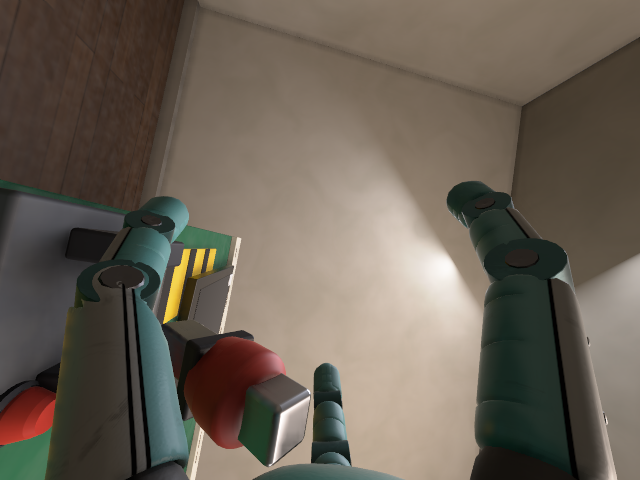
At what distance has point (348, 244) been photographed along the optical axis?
1.692 meters

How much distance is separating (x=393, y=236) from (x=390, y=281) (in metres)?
0.327

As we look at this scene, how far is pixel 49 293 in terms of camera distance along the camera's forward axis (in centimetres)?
15.4

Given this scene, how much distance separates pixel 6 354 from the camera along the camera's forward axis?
0.441 ft

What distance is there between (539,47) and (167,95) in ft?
7.602

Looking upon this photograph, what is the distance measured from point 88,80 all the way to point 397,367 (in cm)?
228.9

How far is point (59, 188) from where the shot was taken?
935 mm

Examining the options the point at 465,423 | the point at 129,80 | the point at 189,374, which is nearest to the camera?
the point at 189,374

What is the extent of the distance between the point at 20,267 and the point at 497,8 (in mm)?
2067

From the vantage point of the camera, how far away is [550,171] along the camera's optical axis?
1658mm

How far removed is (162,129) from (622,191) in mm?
2633

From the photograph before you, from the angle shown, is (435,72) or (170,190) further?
(435,72)

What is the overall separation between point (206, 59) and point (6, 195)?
1.955m

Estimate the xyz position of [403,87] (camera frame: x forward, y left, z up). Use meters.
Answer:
(1.802, -0.628, 1.147)

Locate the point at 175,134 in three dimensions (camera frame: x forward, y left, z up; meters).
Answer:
(1.533, 0.924, 0.675)

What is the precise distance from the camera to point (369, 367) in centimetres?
168.6

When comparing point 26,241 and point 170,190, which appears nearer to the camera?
point 26,241

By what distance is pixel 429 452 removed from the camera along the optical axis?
1.737 metres

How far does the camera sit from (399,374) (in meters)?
1.720

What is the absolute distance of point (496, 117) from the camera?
1.925 m

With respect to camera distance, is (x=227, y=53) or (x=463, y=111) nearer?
(x=227, y=53)

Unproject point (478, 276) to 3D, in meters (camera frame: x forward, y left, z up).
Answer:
(1.850, -1.223, -0.282)

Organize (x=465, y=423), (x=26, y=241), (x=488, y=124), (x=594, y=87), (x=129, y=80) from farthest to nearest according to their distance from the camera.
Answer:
(x=488, y=124), (x=465, y=423), (x=594, y=87), (x=129, y=80), (x=26, y=241)
